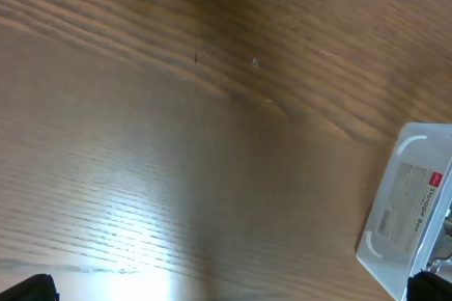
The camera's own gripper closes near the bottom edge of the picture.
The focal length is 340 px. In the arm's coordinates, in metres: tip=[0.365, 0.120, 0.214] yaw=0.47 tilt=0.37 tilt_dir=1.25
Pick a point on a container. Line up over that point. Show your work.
Container: at (411, 207)
Spot straight below the gripper: (181, 158)
Gap right in the image ~ 0.204 m
Gap up in the image ~ -0.041 m
Image right, in the arm's axes = (cos(yaw), sin(yaw)) = (cos(0.47), sin(0.47)) = (0.892, 0.453)
Image up, in the arm's axes = (-sin(yaw), cos(yaw)) = (-0.453, 0.892)
Move = gap right * image right + gap up * image up = 0.204 * (0.892, 0.453) + (-0.041) * (-0.453, 0.892) = (0.201, 0.056) m
Goal = tip + move = (0.365, 0.120) + (0.201, 0.056) = (0.566, 0.176) m
Distance to move = sqrt(0.201**2 + 0.056**2) = 0.209 m
Lined up to begin with (within 0.02 m)? 0.209 >= 0.02, so no
